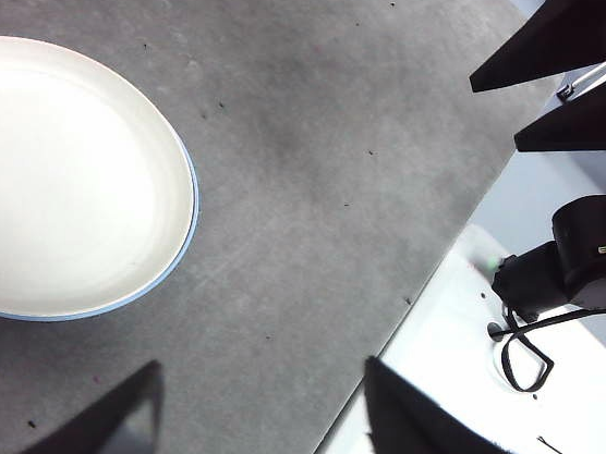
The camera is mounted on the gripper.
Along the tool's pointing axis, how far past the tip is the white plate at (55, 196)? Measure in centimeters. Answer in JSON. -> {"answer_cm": 19.6}
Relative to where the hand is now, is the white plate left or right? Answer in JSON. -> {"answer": "left"}
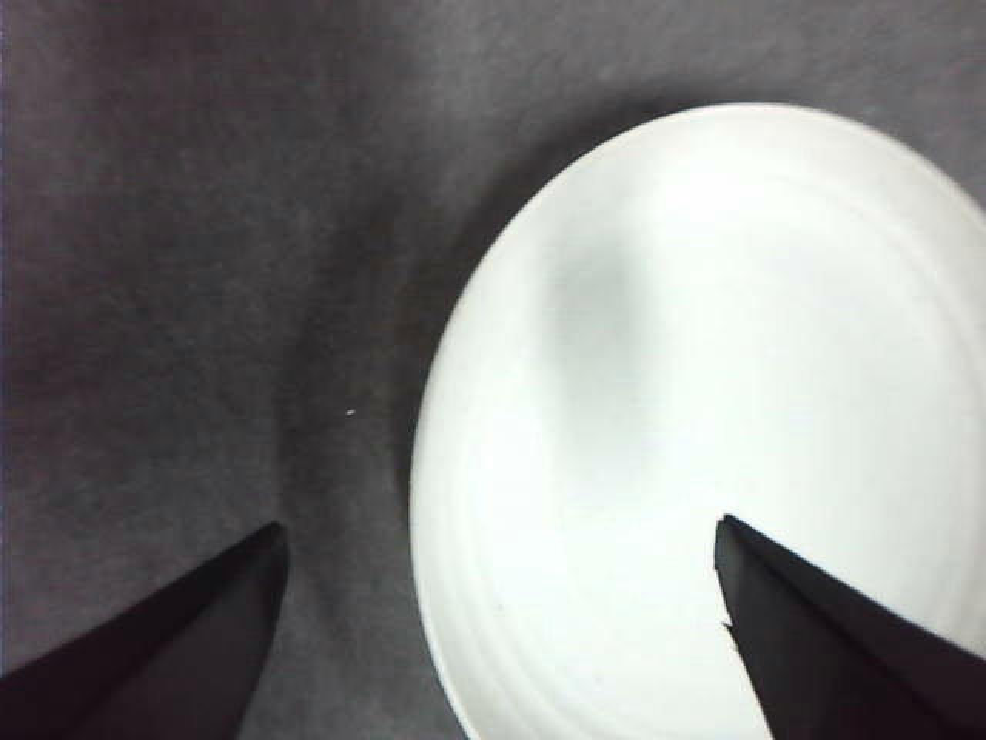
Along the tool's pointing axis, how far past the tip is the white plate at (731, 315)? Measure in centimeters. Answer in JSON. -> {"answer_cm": 9.9}
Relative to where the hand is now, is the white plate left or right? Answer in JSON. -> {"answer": "right"}
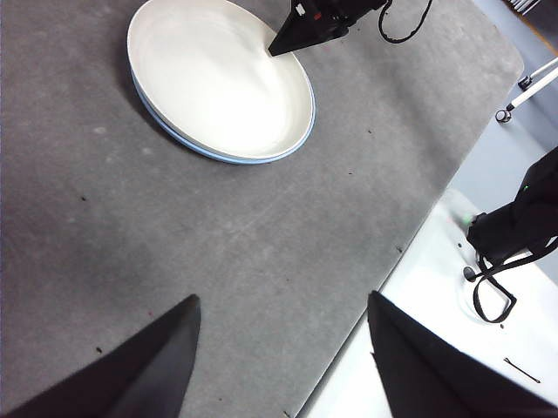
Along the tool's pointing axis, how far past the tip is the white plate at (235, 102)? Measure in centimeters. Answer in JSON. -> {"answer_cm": 34.7}
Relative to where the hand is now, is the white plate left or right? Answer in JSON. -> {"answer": "left"}
